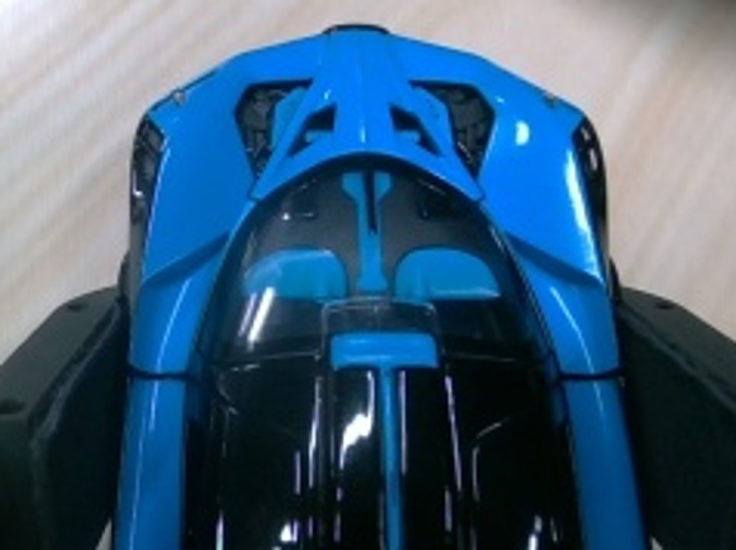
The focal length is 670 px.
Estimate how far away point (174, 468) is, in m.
0.073
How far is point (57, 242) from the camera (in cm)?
11.5
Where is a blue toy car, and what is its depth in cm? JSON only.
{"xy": [375, 508], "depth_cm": 6.7}
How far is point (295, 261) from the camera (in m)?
0.078
